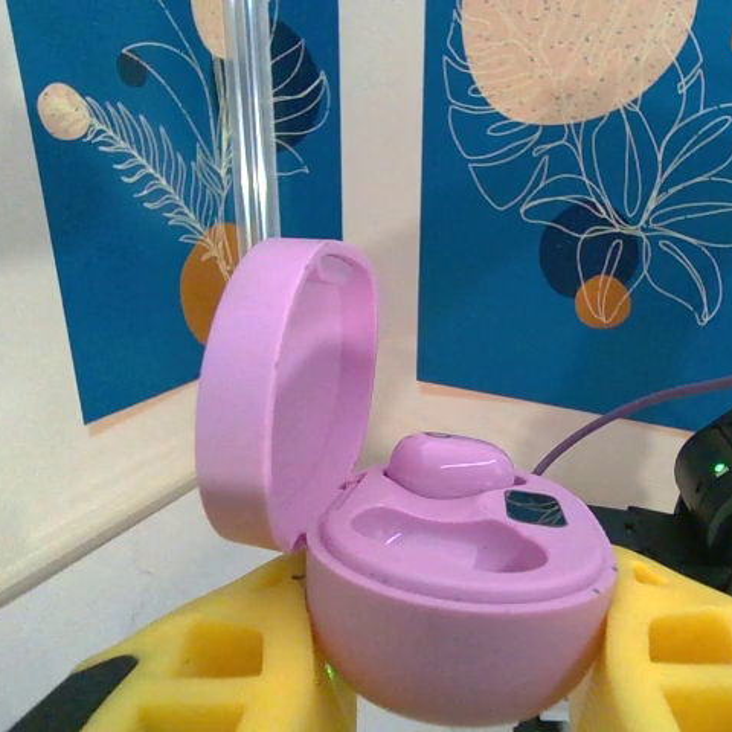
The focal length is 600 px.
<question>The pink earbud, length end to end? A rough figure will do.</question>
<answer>About 2 centimeters</answer>
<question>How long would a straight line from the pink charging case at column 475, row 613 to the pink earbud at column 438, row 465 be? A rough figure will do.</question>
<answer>About 3 centimeters</answer>
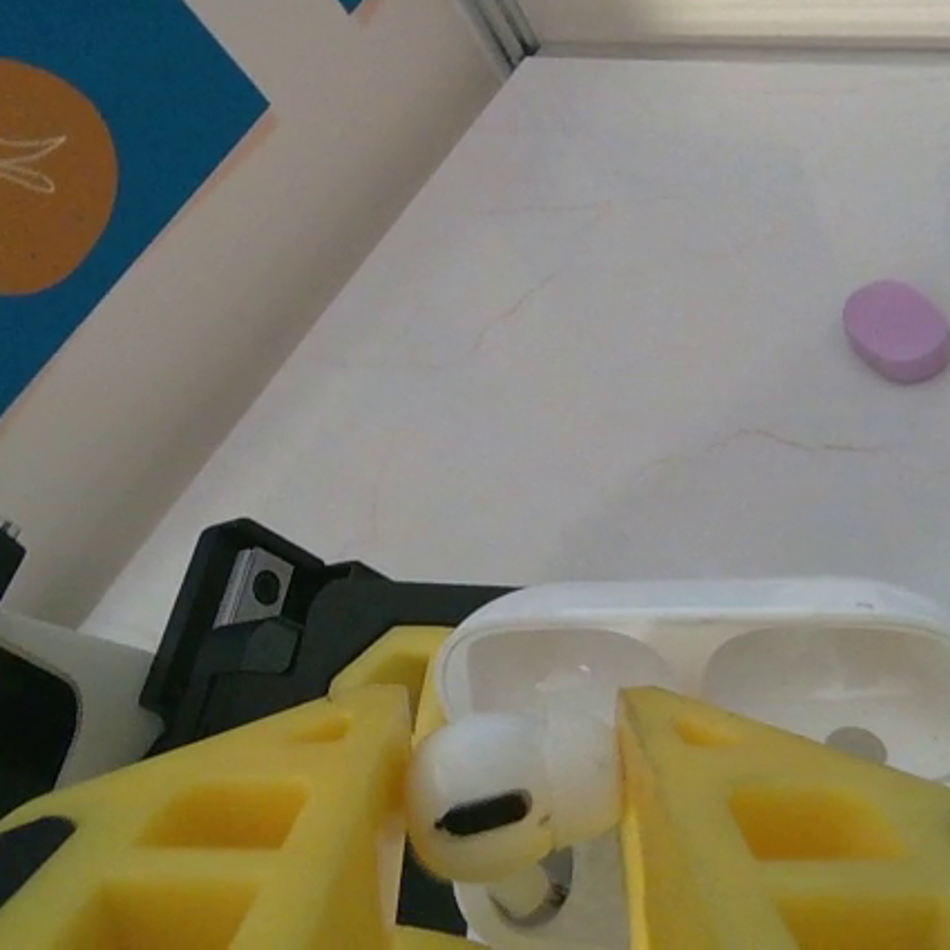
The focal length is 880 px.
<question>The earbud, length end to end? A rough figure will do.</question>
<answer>About 2 centimeters</answer>
